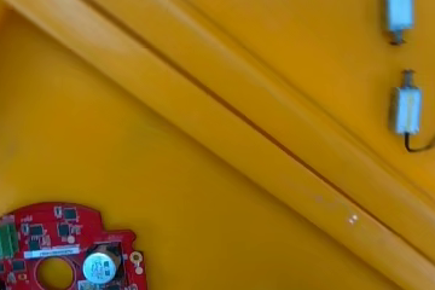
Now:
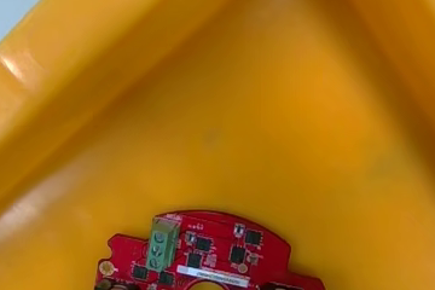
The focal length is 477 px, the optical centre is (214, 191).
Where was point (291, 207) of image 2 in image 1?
[89, 182]
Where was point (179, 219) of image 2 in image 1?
[12, 217]
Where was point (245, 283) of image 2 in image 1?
[77, 250]
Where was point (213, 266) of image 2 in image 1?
[49, 244]
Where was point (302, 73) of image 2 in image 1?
[55, 85]
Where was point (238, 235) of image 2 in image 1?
[59, 215]
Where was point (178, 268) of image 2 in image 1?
[24, 255]
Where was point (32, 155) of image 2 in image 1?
out of view
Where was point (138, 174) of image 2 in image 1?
out of view
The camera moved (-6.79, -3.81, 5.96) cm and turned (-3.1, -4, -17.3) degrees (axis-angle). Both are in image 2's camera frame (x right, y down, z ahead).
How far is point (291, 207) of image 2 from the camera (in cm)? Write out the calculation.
Match in image 1: (89, 182)
Lens distortion: small
Without the rotation = (89, 182) rotated by (3.1, 4, 17.3) degrees = (135, 125)
Shift in x = 135 − 291 = -156 px
Pixels from centre = 135 − 214 = -79 px
Depth = (focal length × move right − pixels from centre × move ahead) ÷ shift = (477 × (-6.79) − (-79) × 5.96) ÷ (-156) = (-3238.83 − (-470.84)) ÷ (-156) = -2767.99 ÷ (-156) = 17.7 cm
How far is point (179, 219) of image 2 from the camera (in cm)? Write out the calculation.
Match in image 1: (12, 217)
Lens distortion: small
Without the rotation = (12, 217) rotated by (3.1, 4, 17.3) degrees = (55, 136)
Shift in x = 55 − 179 = -124 px
Pixels from centre = 55 − 214 = -159 px
Depth = (focal length × move right − pixels from centre × move ahead) ÷ shift = (477 × (-6.79) − (-159) × 5.96) ÷ (-124) = (-3238.83 − (-947.64)) ÷ (-124) = -2291.19 ÷ (-124) = 18.5 cm
